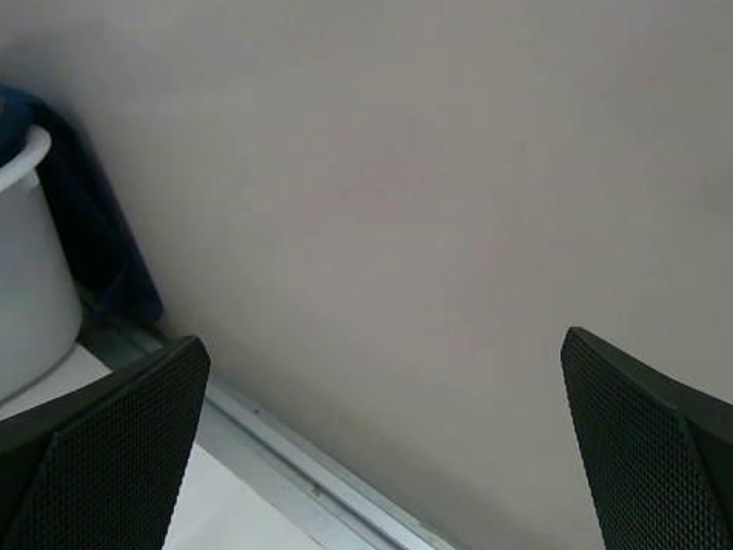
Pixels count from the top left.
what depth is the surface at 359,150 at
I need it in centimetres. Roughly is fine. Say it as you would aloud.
Twenty-three centimetres
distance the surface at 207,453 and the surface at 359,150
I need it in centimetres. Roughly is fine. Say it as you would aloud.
Twenty-two centimetres
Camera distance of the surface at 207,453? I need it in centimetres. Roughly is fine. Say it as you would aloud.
Thirty-six centimetres
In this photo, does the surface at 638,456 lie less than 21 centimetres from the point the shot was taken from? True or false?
True
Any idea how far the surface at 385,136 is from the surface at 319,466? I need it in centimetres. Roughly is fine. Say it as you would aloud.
Twenty-one centimetres
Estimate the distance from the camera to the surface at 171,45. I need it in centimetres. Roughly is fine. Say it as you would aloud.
Twenty-nine centimetres
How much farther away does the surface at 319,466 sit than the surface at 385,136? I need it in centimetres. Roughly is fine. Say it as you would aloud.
Thirteen centimetres
